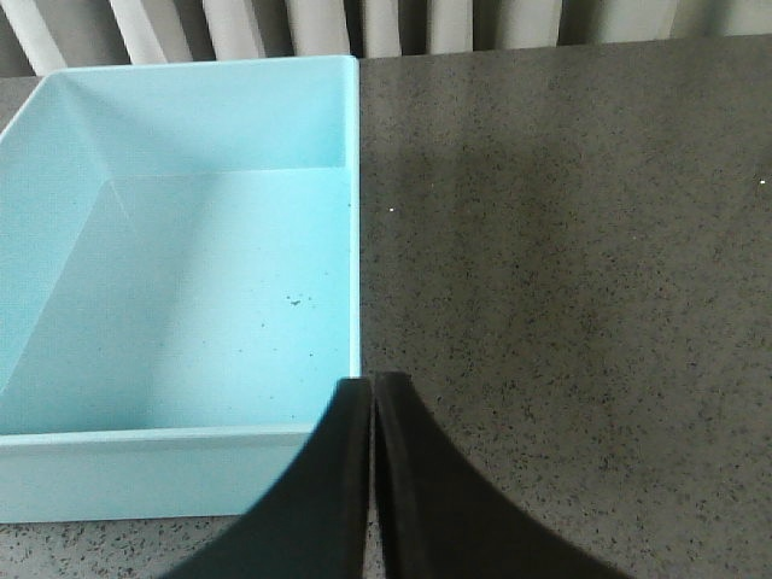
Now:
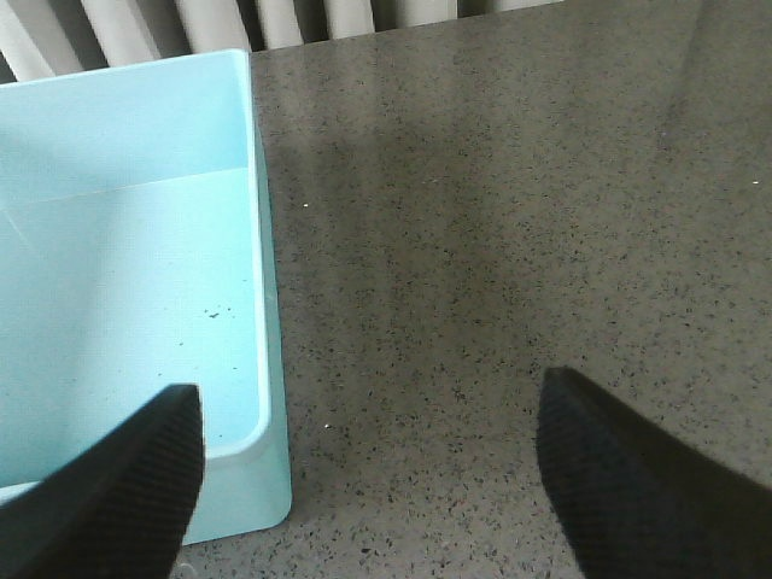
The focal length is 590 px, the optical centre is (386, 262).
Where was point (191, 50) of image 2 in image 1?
[294, 50]
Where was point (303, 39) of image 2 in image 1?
[401, 51]
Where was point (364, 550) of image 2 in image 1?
hidden
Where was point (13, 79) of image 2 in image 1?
[129, 61]
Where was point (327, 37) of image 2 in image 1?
[425, 52]
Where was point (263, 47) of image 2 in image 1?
[362, 55]
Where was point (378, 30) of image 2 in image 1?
[476, 50]
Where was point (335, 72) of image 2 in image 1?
[431, 86]
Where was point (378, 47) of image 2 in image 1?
[474, 66]
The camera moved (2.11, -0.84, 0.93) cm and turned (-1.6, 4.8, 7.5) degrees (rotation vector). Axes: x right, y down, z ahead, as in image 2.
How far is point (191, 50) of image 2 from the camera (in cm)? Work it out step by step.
In image 1: (294, 50)
Lens distortion: small
Corrected for the turn = (294, 50) rotated by (1.6, -4.8, -7.5) degrees = (212, 45)
Parallax in x = 212 − 191 = 21 px
Pixels from centre = 212 − 386 = -174 px
Depth = (focal length × move right − pixels from centre × move ahead) / parallax = (590 × 2.11 − (-174) × 0.93) / 21 = (1244.9 − (-161.82)) / 21 = 1406.72 / 21 = 67.0 cm
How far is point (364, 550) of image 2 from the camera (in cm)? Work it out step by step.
In image 1: hidden, so can't triangulate
Estimated depth ≈ 29.2 cm
